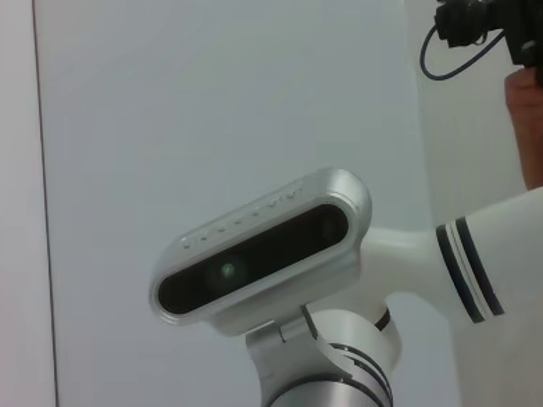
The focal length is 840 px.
Q1. How far is the point at (92, 352) from where the picture was taken? Give it in mm. Reply in plain English.
A1. That's 867 mm.

Q2. Please report the distance between the lens and the point at (234, 18). Give it in mm. Reply in plain English.
A2. Looks like 903 mm.

Q3. Between the point at (184, 115) and the point at (234, 18), what's the distance? Give it in mm. Reply in plain English.
A3. Roughly 117 mm in a straight line.

